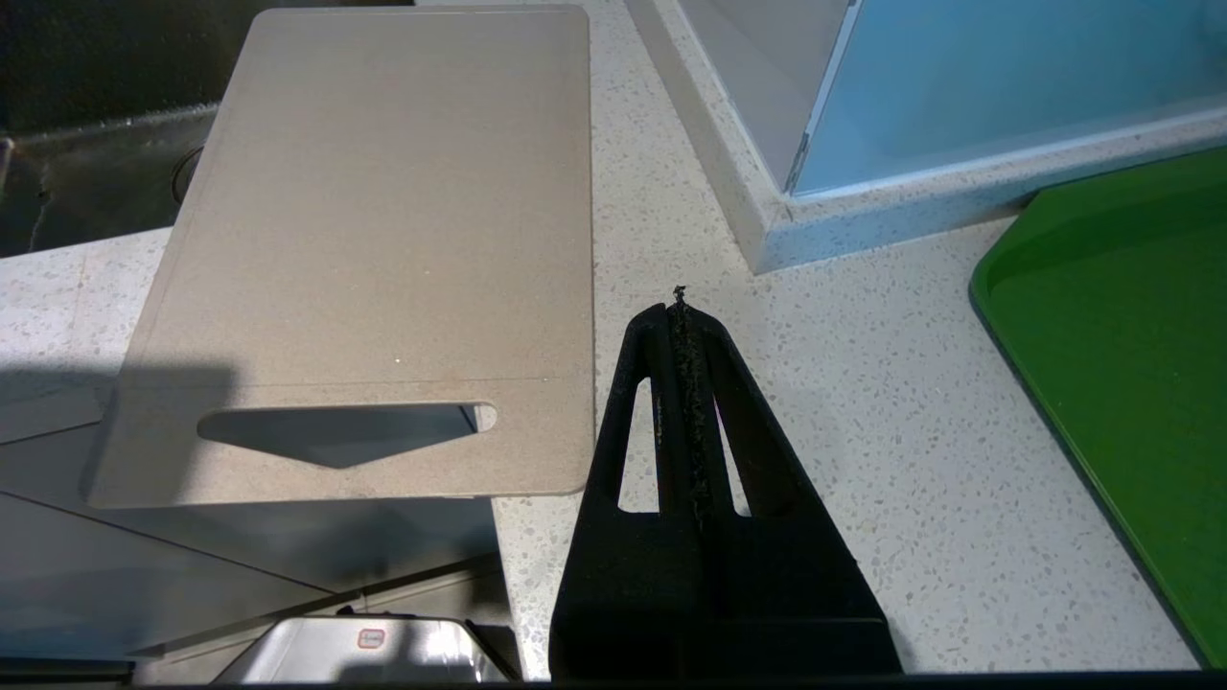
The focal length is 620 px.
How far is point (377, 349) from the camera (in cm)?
33.5
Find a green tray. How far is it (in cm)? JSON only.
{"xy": [1122, 354], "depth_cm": 33.3}
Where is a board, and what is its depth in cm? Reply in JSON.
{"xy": [383, 221], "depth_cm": 37.7}
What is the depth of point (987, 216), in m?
0.369
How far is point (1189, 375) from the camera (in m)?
0.326
